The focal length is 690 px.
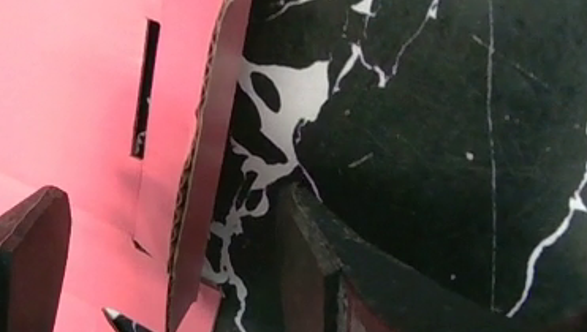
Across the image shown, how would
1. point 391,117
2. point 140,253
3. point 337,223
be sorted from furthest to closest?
point 140,253 > point 391,117 > point 337,223

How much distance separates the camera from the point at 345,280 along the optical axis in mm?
93

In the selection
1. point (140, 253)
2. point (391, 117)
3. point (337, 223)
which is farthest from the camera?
point (140, 253)

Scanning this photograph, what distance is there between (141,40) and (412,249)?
74 mm

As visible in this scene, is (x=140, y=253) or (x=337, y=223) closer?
(x=337, y=223)

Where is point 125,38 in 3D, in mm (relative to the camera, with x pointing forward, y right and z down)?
(152, -38, -29)

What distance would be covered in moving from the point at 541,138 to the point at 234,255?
0.072 metres

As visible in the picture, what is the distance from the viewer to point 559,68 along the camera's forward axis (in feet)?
0.427

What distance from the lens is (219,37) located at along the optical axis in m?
0.140

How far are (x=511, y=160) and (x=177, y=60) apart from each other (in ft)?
0.230

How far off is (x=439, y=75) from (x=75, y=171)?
3.59 inches

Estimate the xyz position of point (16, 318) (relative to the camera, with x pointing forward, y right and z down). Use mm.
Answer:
(102, -42, 23)

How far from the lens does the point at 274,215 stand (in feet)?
0.518

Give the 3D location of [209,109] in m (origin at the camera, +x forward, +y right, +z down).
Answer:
(0.146, -0.018, -0.012)

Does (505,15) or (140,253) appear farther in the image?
(140,253)

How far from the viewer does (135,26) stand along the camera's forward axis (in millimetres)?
150

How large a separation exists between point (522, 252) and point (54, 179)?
4.37 inches

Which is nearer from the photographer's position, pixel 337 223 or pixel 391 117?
pixel 337 223

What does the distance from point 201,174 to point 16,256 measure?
5.5cm

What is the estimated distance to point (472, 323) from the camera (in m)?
0.077

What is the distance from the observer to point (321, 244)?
0.107 meters

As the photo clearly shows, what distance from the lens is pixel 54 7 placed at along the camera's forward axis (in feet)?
0.517

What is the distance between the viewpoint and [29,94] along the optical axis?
6.60 inches
